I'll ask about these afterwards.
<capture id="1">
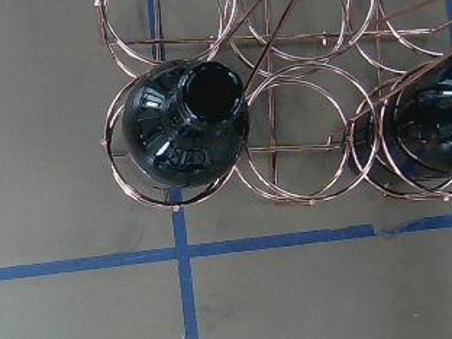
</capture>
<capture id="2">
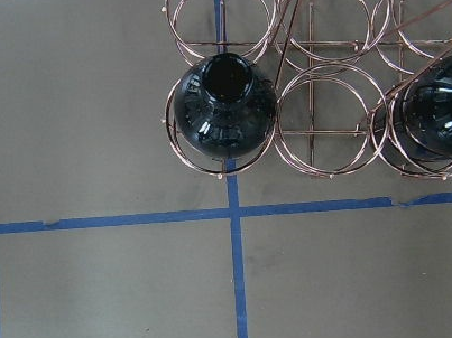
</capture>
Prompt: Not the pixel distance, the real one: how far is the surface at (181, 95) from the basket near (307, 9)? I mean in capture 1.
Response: I get 29.7 centimeters.

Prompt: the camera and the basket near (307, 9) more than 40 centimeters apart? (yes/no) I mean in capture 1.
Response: Yes.

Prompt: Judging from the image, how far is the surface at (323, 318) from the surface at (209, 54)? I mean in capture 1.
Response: About 22.3 centimeters apart.

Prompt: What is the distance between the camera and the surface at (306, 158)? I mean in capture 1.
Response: Depth: 54.1 centimeters.

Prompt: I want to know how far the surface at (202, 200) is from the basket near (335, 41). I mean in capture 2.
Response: The distance is about 20.3 centimeters.

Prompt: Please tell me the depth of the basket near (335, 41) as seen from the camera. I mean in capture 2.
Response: 50.6 centimeters, roughly.

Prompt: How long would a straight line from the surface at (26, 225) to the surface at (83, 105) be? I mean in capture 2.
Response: Somewhere around 13.1 centimeters.

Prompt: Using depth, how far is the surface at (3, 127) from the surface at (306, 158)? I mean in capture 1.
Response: ~23.9 centimeters

